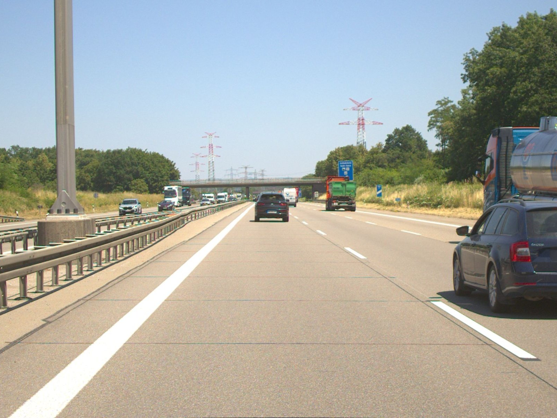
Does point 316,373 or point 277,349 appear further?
point 277,349

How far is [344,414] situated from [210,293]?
1003 cm

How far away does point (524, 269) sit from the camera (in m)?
14.2

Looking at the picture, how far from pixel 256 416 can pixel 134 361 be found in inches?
116

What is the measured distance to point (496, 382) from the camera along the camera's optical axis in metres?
9.74

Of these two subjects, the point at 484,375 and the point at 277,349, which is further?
the point at 277,349

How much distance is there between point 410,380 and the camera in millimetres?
9909

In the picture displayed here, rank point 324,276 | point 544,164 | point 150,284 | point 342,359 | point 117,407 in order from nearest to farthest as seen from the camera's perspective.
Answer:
point 117,407, point 342,359, point 150,284, point 324,276, point 544,164

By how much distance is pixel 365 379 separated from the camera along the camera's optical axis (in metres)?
9.89

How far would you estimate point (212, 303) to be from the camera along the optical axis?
1656 cm

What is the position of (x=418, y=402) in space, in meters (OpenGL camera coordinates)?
(1.03, -1.41, -8.75)

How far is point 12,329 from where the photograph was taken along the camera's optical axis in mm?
13255

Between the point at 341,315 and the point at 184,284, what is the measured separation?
5355 mm

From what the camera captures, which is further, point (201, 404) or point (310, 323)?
point (310, 323)

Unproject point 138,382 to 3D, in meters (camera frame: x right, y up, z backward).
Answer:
(-1.13, -1.39, -9.63)

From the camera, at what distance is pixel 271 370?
1033 cm

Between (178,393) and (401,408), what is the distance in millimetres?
1751

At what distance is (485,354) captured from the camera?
1152 cm

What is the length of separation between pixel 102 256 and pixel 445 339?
12163 millimetres

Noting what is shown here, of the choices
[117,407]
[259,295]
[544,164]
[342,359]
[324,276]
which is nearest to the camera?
[117,407]

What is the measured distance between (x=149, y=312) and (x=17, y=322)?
1.92 m

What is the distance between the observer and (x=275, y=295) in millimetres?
18042

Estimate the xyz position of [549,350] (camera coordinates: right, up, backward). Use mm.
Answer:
(2681, -1394, -11815)
